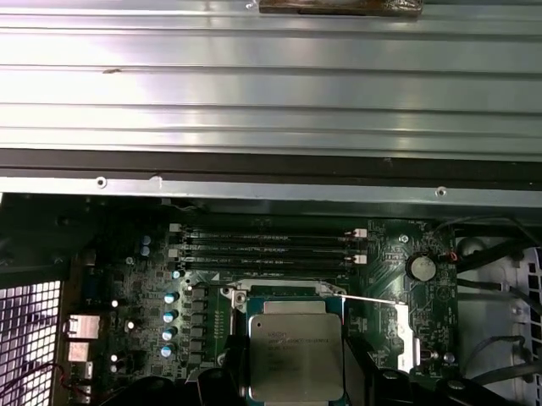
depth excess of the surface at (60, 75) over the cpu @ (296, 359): 0.182 m
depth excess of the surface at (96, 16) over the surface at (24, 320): 0.126 m
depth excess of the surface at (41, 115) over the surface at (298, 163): 0.188 m
